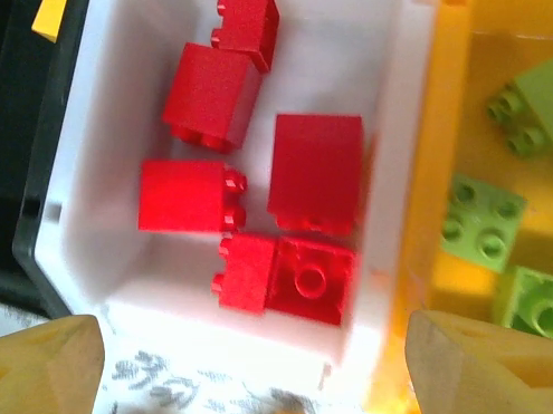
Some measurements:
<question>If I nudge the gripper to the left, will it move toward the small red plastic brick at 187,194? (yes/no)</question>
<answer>yes</answer>
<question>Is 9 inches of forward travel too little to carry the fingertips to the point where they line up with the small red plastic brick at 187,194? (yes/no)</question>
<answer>no</answer>
